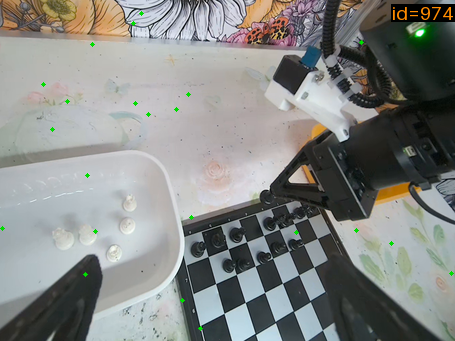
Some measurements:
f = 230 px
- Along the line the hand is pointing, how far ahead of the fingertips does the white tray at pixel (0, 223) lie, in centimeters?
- 14.7 cm.
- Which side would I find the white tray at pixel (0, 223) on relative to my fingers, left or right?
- Left.
